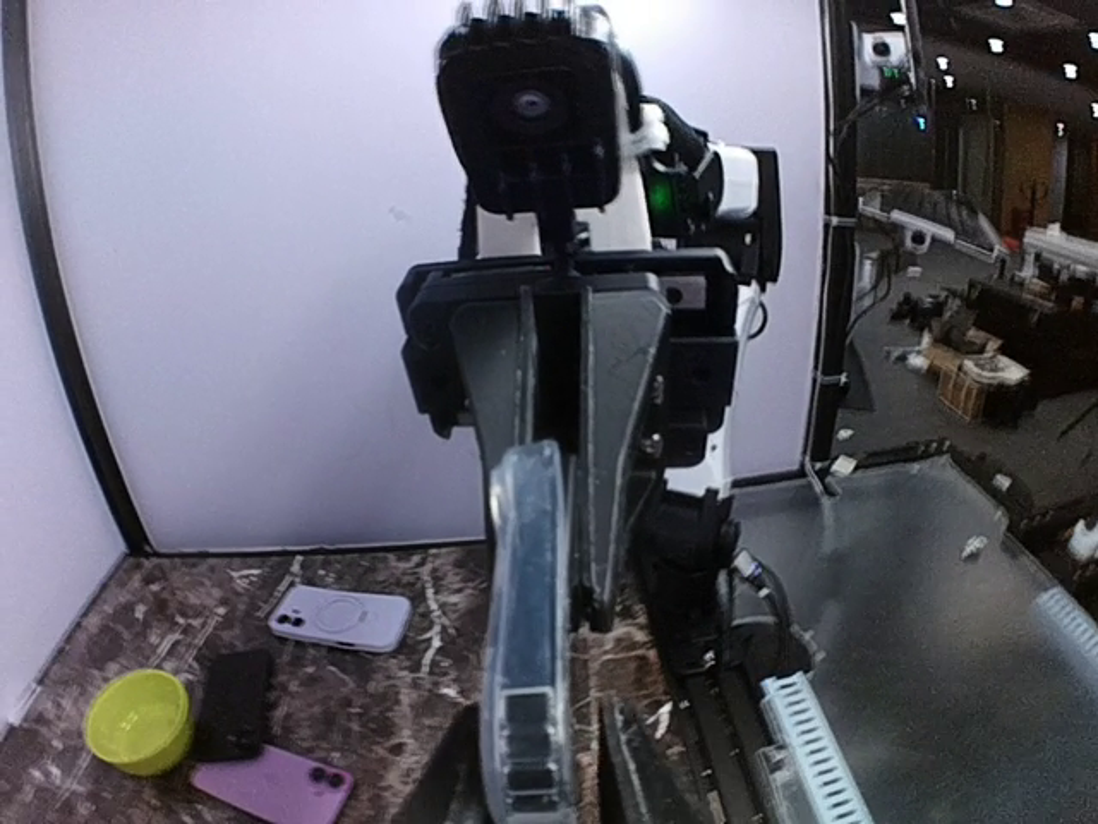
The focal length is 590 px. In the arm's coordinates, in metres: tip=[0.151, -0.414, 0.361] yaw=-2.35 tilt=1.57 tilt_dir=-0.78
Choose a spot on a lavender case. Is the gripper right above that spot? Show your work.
Lavender case: pixel (283, 788)
Where the gripper would land: (549, 726)
Offset right in the picture ~ -0.241 m
Offset up in the picture ~ 0.167 m (as if seen from straight overhead; perspective puts the point's pixel below the landing spot)
Picture right, in the arm's axes = (cos(yaw), sin(yaw)) = (cos(-2.35), sin(-2.35)) = (-0.703, -0.711)
Picture up, in the arm's axes = (-sin(yaw), cos(yaw)) = (0.711, -0.703)
Move = offset right * picture right + offset up * picture up = -0.241 * (-0.703, -0.711) + 0.167 * (0.711, -0.703) = (0.288, 0.054) m
New position = tip + move = (0.151, -0.414) + (0.288, 0.054) = (0.439, -0.360) m
Distance to move = sqrt(0.288**2 + 0.054**2) = 0.293 m
Lined up (within 0.02 m)? 0.293 >= 0.02, so no
